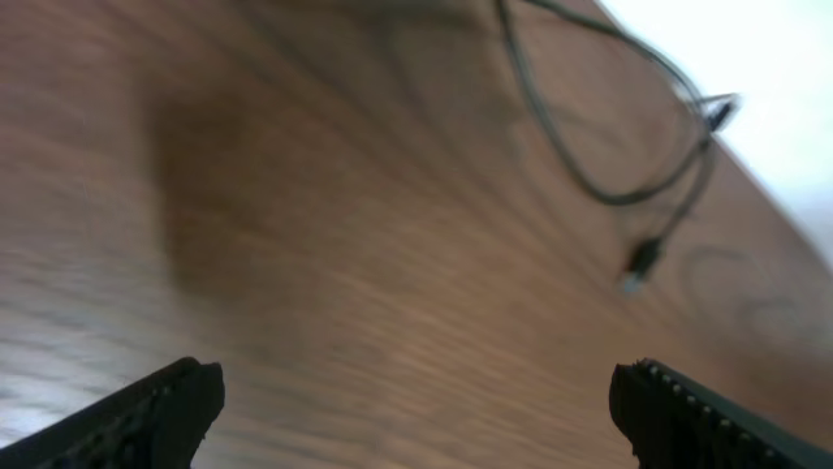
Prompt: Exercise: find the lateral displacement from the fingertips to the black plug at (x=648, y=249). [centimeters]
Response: right: 16.3 centimeters

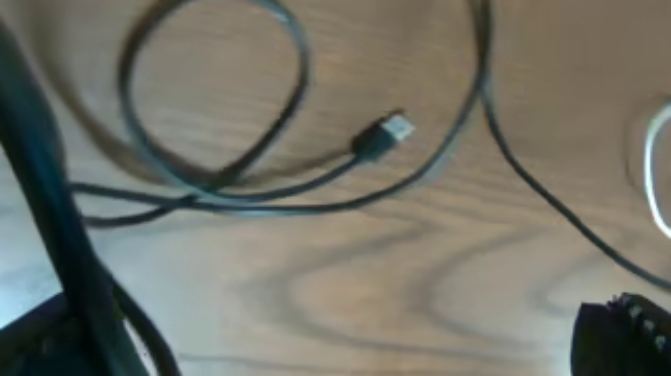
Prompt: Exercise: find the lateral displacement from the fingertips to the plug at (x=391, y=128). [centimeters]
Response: right: 2.2 centimeters

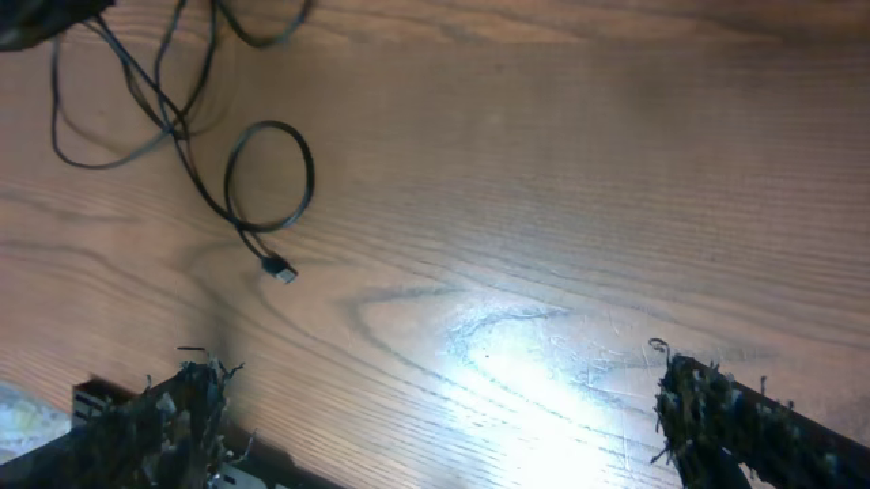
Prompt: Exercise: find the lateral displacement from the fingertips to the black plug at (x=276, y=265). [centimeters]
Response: left: 14.2 centimeters

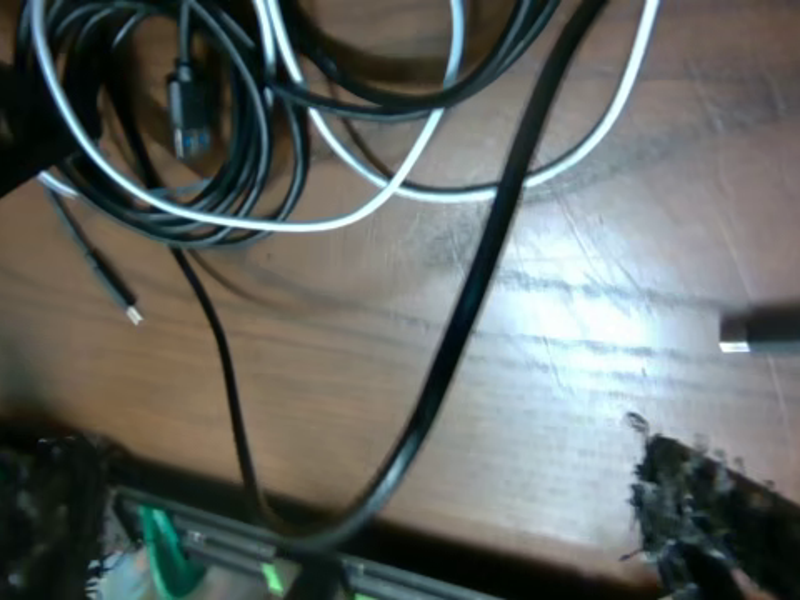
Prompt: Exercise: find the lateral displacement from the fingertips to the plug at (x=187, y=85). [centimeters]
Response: left: 5.8 centimeters

